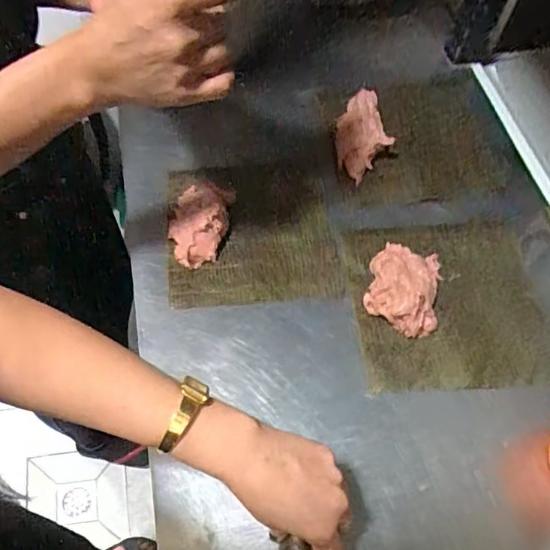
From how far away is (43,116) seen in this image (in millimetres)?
392

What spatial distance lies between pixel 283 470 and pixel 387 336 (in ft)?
0.786

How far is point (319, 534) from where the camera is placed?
34.6 centimetres

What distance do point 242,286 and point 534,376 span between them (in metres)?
0.295

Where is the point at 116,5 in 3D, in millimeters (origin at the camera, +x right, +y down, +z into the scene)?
(-113, -184, 377)

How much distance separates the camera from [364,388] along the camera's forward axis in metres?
0.502

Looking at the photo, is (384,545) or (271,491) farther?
(384,545)

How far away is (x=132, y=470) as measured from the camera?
3.859ft

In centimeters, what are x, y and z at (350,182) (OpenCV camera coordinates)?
(8.2, -10.2, 64.7)

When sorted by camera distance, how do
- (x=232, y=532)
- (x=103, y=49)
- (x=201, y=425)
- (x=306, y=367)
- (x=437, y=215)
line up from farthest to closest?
1. (x=437, y=215)
2. (x=306, y=367)
3. (x=232, y=532)
4. (x=103, y=49)
5. (x=201, y=425)

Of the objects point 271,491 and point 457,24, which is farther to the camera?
point 457,24

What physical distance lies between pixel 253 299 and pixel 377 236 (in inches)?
6.62

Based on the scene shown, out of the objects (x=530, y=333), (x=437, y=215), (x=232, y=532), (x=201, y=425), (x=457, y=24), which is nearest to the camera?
(x=201, y=425)

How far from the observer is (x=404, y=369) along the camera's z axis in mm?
524

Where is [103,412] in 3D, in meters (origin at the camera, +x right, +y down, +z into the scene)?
(-0.108, 0.086, 0.304)

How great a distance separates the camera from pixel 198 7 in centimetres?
37.6

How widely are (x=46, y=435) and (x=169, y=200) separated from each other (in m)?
0.875

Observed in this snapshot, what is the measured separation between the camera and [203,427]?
0.322 m

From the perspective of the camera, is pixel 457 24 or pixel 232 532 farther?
pixel 457 24

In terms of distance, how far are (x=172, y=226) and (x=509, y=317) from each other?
0.366m

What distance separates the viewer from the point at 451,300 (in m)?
0.573

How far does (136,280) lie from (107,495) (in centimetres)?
83.1

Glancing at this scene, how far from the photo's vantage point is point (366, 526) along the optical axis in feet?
1.425
